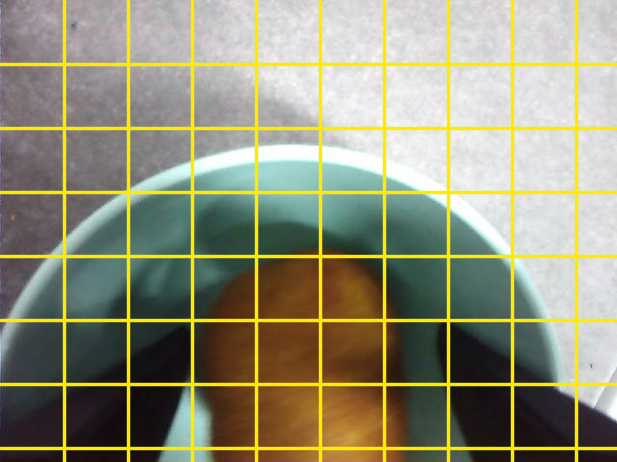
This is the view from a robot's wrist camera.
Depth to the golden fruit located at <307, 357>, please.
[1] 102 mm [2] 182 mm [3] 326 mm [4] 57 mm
1

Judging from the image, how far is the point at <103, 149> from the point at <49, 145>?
15 mm

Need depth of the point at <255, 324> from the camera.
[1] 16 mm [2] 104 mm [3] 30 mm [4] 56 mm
2

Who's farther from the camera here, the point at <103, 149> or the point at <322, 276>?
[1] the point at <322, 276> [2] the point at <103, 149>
2

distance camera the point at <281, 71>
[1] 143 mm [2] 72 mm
1

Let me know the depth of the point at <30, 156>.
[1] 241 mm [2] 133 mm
2

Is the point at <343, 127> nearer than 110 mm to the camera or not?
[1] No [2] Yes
1

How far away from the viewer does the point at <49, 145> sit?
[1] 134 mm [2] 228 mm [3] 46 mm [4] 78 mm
1

